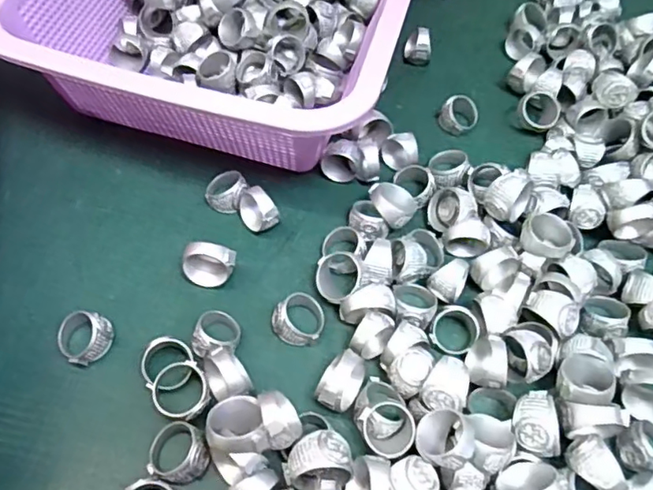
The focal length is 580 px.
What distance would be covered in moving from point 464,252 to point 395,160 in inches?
2.98

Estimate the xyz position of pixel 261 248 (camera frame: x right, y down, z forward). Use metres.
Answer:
(-0.038, 0.002, 0.333)

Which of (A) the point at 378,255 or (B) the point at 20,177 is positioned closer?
(A) the point at 378,255

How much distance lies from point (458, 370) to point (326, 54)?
232 millimetres

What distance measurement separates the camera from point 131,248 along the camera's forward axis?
32.8 centimetres

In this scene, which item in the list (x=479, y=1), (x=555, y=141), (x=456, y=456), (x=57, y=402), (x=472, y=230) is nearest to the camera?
(x=456, y=456)

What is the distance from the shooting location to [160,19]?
40.8cm

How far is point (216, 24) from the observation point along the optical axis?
37.6cm

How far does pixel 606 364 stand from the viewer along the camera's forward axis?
0.283m

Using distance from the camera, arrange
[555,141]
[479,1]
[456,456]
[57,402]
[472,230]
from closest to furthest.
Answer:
1. [456,456]
2. [57,402]
3. [472,230]
4. [555,141]
5. [479,1]

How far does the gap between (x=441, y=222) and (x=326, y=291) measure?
8.7 cm

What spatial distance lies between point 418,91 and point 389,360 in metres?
0.209

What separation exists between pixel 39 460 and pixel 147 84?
8.40 inches

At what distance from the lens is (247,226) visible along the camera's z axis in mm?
336

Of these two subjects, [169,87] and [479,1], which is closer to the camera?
[169,87]

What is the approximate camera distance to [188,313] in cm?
30.6

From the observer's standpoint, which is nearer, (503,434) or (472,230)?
(503,434)

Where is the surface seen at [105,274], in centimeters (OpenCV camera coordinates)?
(-12.3, 1.7, 31.6)

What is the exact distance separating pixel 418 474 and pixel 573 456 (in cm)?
7.3

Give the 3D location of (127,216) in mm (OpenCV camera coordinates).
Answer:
(-118, -17, 339)

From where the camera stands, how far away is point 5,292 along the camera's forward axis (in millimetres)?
306

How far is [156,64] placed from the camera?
375 millimetres

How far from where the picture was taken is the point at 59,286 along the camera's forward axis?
0.310 metres
